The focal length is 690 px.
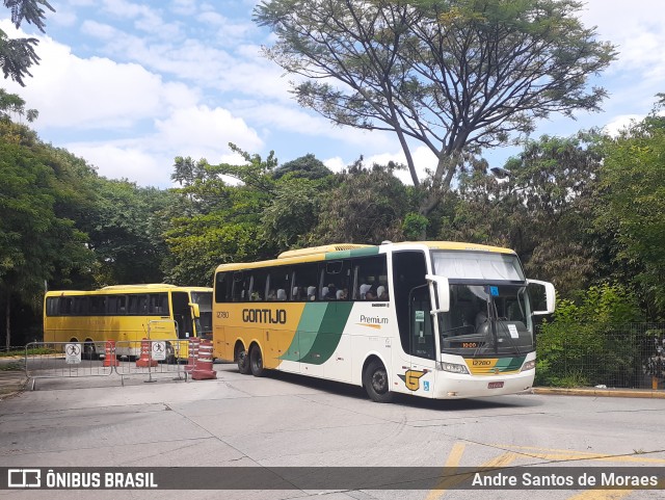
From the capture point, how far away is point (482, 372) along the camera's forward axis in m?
13.2

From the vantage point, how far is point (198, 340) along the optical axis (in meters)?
20.6

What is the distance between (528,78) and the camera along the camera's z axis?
30484 millimetres

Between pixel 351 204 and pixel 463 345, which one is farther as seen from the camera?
pixel 351 204

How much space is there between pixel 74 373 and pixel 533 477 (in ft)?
57.5

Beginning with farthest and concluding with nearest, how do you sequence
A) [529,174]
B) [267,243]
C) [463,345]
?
[267,243] → [529,174] → [463,345]

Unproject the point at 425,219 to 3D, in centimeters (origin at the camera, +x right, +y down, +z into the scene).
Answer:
(348, -113, 2598)

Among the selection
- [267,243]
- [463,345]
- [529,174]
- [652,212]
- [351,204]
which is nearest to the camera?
[463,345]

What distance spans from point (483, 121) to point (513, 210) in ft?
30.8

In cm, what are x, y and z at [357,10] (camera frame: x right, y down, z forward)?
(107, -1001, 2905)

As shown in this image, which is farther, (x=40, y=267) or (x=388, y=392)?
(x=40, y=267)

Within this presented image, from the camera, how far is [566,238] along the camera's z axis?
22172mm

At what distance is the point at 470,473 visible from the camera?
7.93 m

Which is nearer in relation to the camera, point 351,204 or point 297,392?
point 297,392

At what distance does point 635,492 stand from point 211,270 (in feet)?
101

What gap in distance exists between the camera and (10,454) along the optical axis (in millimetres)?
9562

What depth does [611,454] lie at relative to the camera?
8.68m

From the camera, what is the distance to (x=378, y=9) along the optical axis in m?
28.2

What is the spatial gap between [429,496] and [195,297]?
69.5 feet

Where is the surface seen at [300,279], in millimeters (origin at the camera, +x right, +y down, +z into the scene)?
(-821, 753, 17953)

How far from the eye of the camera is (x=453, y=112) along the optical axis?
31125 millimetres

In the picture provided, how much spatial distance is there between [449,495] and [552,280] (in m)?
15.8

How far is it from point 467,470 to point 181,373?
611 inches
